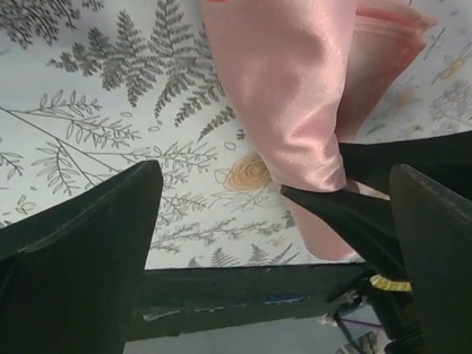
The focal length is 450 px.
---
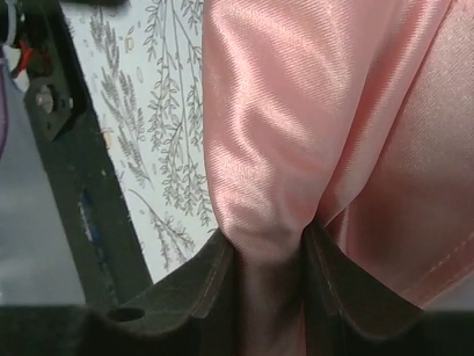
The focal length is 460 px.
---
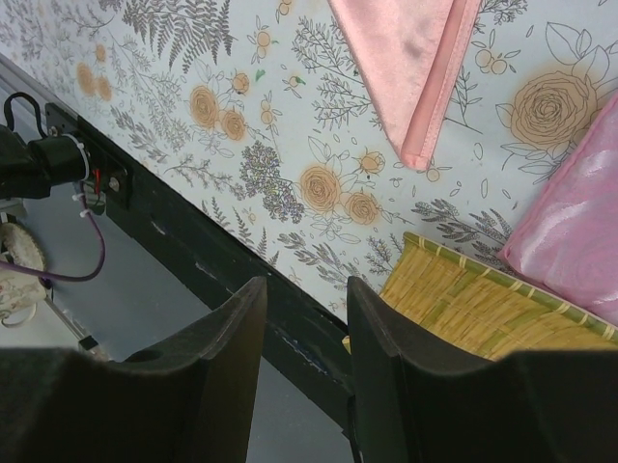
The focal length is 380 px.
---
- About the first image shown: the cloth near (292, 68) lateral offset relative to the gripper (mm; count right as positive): 6
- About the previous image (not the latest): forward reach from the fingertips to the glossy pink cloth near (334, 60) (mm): 6
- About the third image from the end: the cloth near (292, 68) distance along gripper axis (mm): 32
